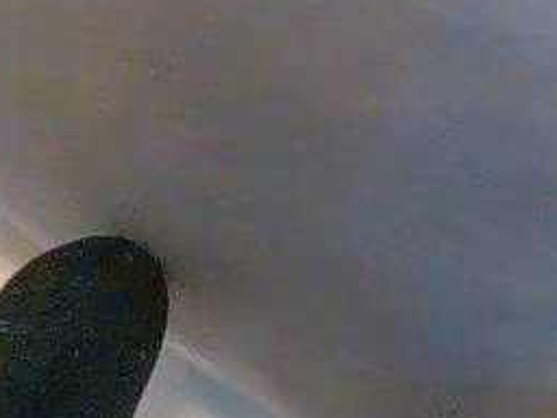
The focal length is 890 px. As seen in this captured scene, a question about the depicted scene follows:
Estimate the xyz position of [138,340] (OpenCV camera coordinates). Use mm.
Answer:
(-14, 13, 92)

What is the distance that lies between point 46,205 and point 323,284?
0.125 feet

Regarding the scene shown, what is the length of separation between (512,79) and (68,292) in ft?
0.14

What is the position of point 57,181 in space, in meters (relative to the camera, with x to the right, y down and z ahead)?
(-0.026, -0.003, 0.108)

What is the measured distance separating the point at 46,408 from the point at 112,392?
0.01m

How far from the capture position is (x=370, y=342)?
10.1cm

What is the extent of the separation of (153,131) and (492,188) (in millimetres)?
35

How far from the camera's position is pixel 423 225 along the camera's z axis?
88 millimetres

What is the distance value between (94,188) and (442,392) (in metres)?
0.05

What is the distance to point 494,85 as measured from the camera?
0.254ft

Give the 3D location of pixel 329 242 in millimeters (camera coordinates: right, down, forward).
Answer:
(5, 4, 94)

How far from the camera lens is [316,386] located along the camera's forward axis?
0.371 feet

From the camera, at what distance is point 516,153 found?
81mm

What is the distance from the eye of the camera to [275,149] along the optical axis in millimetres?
89

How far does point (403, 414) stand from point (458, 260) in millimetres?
27

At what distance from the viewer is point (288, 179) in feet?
0.30

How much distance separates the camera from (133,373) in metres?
0.09

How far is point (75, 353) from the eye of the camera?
7.7 cm
